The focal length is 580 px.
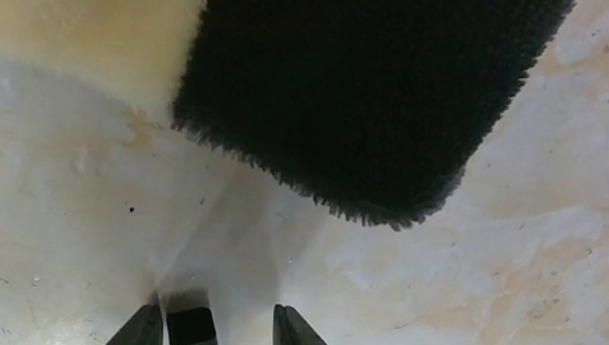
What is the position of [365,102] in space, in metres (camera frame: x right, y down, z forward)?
(0.009, -0.010, 0.091)

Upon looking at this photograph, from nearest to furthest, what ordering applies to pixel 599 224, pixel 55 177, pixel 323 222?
pixel 55 177 → pixel 323 222 → pixel 599 224

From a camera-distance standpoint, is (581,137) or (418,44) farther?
(581,137)

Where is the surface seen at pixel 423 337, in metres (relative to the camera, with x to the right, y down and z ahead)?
(0.038, 0.053, 0.187)

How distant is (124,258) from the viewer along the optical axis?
0.139 m

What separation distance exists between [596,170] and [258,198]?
96 millimetres

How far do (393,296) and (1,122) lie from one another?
11.8 cm

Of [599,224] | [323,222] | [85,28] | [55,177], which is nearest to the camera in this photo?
[85,28]

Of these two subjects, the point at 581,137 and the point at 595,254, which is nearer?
the point at 581,137

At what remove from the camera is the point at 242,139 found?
0.093m

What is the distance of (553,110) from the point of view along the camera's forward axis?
157mm

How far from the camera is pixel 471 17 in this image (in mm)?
88

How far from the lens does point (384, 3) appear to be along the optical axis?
0.270 feet

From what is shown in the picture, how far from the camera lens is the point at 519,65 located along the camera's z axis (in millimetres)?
94

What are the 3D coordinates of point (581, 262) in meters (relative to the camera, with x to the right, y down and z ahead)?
(0.085, 0.028, 0.191)

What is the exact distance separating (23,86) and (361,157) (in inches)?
2.75

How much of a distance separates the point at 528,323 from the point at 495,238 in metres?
0.044

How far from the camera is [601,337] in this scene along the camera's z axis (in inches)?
8.46

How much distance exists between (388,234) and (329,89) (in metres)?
0.080

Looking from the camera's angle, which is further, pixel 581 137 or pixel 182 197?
pixel 581 137

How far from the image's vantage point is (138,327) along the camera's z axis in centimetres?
10.3

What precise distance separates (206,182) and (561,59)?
0.090 metres

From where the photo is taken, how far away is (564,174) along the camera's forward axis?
0.169 metres
